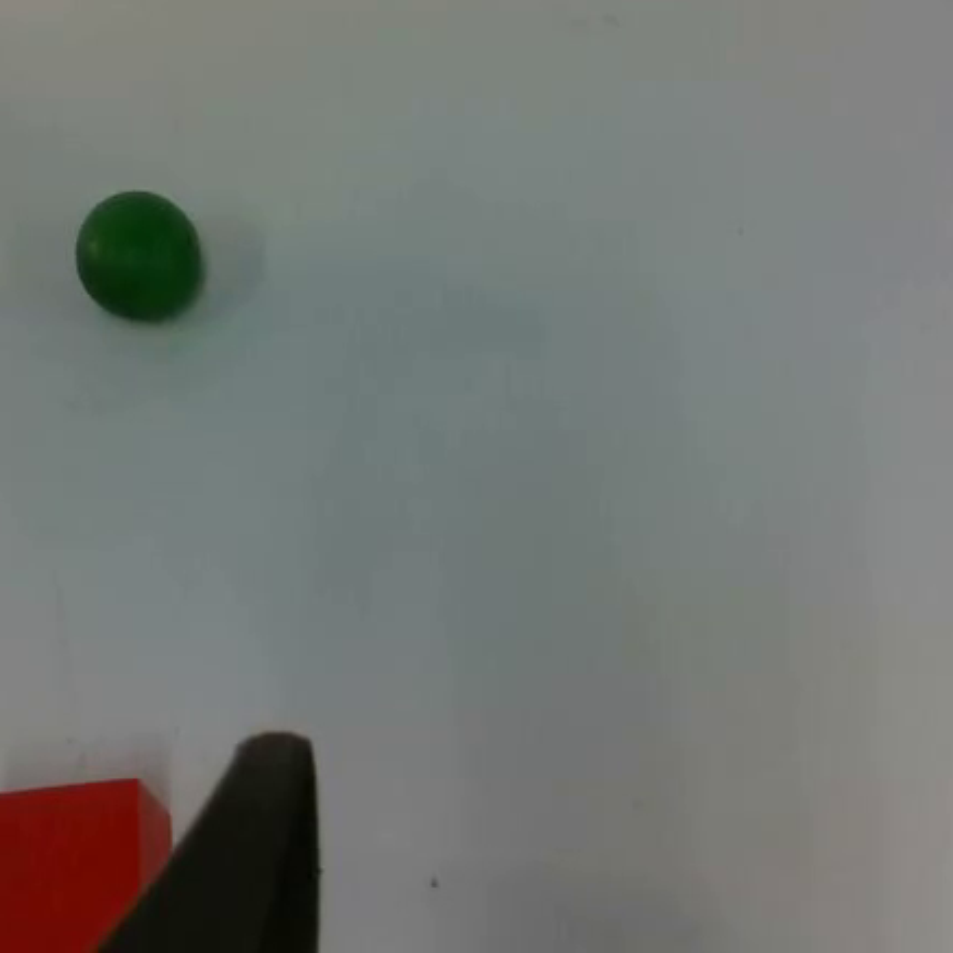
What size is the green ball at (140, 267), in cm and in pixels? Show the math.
True size ≈ 4.3 cm
Edges: (140, 192), (140, 319)
Size in pixels = 319 - 192 = 127 px
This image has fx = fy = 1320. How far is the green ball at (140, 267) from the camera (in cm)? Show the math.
Depth = focal length × true size / size in pixels = 1320 × 4.3 / 127 = 44.7 cm
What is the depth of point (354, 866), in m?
0.39
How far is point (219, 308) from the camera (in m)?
0.48
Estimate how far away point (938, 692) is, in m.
0.41
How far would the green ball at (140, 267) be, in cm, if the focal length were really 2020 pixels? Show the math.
Depth = focal length × true size / size in pixels = 2020 × 4.3 / 127 = 68.4 cm
